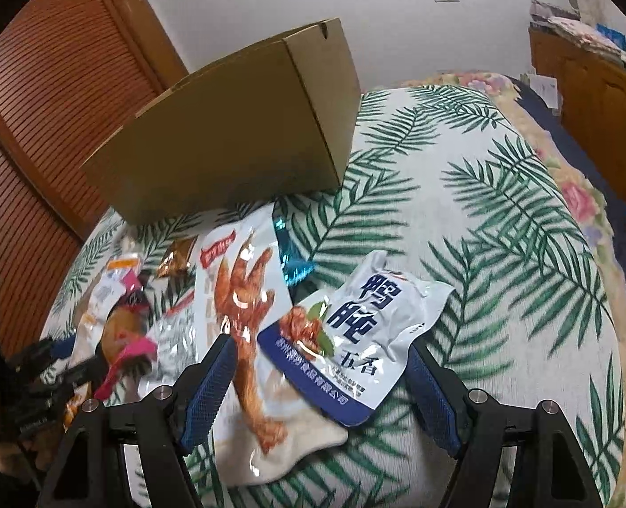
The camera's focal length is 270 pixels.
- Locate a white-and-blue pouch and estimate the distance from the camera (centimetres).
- 362,328, 12.4 cm
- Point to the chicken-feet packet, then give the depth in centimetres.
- 243,310, 14.6 cm
